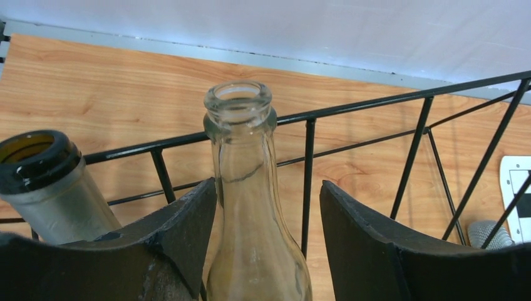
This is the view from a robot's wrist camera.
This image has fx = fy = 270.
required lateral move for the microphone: Right
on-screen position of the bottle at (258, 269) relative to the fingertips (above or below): Below
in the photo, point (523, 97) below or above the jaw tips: Above
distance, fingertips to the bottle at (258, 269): 50 millimeters
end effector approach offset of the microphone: 68 millimeters
